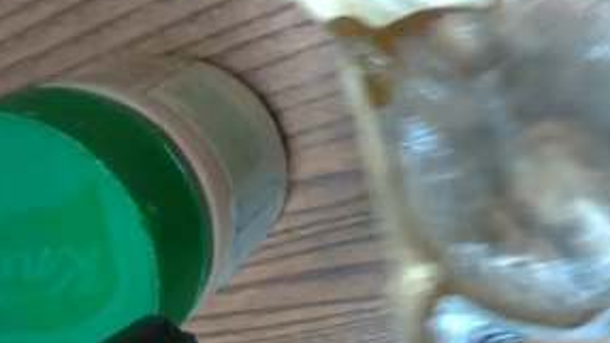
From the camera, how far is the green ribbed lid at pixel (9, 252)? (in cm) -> 15.4cm
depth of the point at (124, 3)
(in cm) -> 22.3cm
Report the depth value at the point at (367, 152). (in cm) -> 21.3cm
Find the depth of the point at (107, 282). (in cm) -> 14.9cm
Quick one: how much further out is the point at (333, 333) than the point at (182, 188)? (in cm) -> 7.7cm
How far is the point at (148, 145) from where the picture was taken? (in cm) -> 15.5cm
